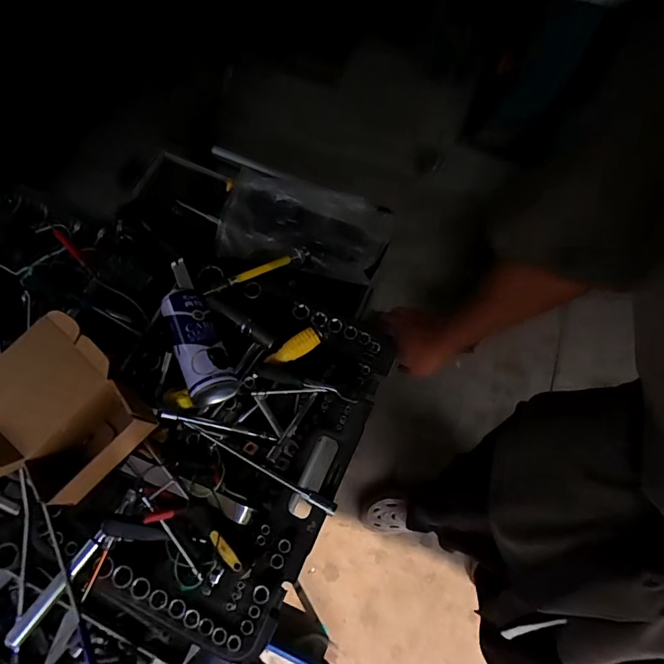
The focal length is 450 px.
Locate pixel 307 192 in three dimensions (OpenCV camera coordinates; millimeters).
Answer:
(-42, -235, 761)

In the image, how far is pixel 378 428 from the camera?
4.668ft

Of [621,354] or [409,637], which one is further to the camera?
[621,354]

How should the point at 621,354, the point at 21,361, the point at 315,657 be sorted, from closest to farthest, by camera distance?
the point at 21,361
the point at 315,657
the point at 621,354

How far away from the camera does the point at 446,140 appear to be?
1.771m

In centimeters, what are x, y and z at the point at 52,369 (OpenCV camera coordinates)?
(-33.6, 4.6, 54.3)

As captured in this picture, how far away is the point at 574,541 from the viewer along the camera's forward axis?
421 millimetres

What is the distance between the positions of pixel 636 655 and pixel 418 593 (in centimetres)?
99.5

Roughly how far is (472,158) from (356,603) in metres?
1.652

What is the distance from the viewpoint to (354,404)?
2.064 feet

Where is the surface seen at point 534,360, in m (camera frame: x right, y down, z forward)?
(0.653, 0.090, 1.456)

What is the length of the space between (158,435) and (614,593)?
516 millimetres

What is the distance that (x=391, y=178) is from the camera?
187.9 centimetres

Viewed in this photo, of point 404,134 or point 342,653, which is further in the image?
point 404,134

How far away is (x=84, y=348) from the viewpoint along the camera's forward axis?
0.530 meters

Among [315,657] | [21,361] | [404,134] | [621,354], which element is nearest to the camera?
[21,361]

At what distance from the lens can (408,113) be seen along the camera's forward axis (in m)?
1.679

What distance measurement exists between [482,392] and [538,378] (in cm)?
18.8

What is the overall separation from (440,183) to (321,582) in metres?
1.571

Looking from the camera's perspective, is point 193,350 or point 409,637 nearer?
point 193,350

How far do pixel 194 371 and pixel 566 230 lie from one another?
1540 millimetres

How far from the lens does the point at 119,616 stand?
1.876 feet

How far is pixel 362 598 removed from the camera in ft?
4.190
